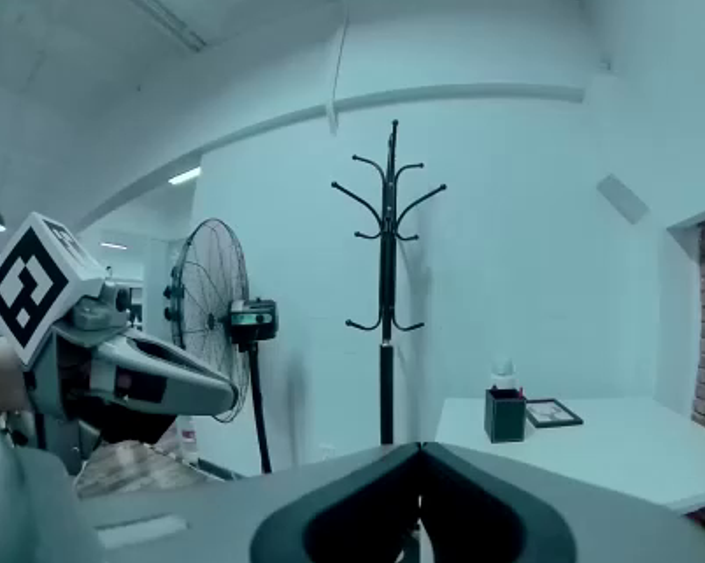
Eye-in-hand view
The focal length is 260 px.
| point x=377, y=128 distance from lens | 1.20 m |
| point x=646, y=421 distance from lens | 0.37 m |
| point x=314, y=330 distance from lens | 1.20 m |
